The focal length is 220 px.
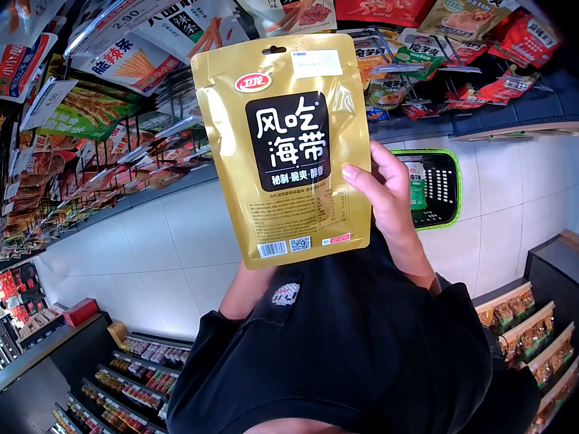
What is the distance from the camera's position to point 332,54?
184mm

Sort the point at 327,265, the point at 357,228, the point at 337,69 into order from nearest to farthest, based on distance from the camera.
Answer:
the point at 337,69, the point at 357,228, the point at 327,265

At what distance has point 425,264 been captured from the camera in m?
0.30

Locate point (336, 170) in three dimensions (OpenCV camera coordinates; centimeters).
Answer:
(5.1, -5.0, 23.8)

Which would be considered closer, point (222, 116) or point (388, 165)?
point (222, 116)

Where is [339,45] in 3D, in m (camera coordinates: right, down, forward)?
(0.057, -0.180, 0.180)

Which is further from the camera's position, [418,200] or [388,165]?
[418,200]

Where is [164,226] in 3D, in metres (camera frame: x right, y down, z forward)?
(-0.933, 0.070, 1.485)

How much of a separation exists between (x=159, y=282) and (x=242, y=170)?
2.03m

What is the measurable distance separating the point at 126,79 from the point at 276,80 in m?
0.33

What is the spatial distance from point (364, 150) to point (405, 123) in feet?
3.84

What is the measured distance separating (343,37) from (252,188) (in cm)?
19.7

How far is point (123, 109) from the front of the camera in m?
0.34

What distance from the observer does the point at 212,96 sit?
0.18 meters

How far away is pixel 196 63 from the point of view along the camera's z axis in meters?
0.17

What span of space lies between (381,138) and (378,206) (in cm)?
114.1

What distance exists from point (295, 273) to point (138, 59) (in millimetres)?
450

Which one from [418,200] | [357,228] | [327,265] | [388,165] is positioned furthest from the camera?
[418,200]

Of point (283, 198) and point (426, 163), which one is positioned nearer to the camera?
point (283, 198)

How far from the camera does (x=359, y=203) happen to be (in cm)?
26.1

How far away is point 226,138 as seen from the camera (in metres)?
0.20

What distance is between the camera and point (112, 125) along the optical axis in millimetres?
378

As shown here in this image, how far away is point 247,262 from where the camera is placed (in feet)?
0.93
